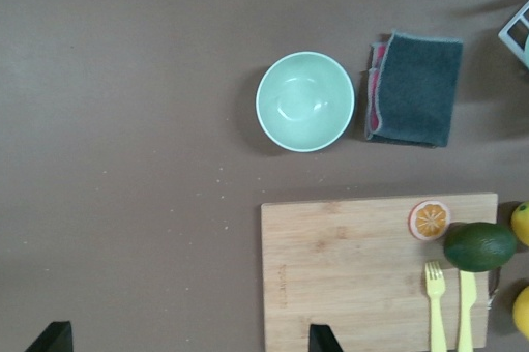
**Quick check: the slice located at x=431, y=216 wider than 4 cm?**
yes

**What depth does the camera see the cutting board located at x=344, y=261 at, in cm?**
56.3

**what depth is the slice located at x=431, y=216 at
Give it in cm.**
55.0

